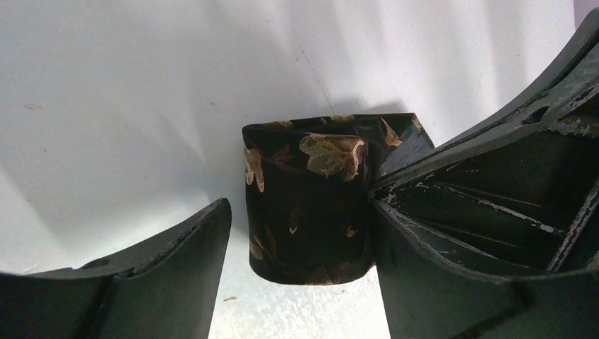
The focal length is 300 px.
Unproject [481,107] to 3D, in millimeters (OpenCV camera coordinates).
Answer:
(179, -62, 300)

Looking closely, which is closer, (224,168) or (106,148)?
(106,148)

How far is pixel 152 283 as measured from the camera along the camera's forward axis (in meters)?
0.07

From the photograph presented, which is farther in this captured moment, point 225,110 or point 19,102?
point 225,110

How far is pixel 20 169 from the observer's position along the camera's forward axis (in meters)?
0.12

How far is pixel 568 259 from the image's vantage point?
0.366ft

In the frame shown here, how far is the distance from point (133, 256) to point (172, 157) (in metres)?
0.08

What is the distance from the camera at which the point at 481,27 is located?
0.953 feet

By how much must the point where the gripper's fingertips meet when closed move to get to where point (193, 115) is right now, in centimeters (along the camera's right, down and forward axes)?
(-5.2, -4.5, 0.2)

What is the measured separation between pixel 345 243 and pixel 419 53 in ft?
0.60

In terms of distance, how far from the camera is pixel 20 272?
0.12 meters

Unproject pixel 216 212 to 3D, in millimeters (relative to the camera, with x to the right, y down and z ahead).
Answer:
(-36, 18, 127)

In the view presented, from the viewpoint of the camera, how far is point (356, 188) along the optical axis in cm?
13.2

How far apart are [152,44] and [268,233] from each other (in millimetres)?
102

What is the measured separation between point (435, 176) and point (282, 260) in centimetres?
7.8

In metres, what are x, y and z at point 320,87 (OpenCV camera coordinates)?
(0.012, -0.053, 0.192)

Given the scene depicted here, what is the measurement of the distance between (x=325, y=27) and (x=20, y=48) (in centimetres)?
15.1

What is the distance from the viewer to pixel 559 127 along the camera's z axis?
104 mm

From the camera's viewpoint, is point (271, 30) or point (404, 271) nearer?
point (404, 271)

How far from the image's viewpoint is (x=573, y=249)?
110 millimetres

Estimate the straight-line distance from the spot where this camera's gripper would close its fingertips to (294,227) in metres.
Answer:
0.02

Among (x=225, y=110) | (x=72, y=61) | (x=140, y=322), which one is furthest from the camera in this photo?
(x=225, y=110)

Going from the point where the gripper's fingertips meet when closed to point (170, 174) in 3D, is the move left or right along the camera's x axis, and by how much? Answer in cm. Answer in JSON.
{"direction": "left", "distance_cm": 6.1}

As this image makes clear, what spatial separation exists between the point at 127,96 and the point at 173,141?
2.8 cm

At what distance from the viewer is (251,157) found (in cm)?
12.9

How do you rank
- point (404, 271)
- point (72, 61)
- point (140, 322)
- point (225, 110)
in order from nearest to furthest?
point (140, 322) < point (404, 271) < point (72, 61) < point (225, 110)

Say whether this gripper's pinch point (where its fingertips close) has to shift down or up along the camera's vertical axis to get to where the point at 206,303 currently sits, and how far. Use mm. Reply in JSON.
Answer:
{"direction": "down", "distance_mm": 33}
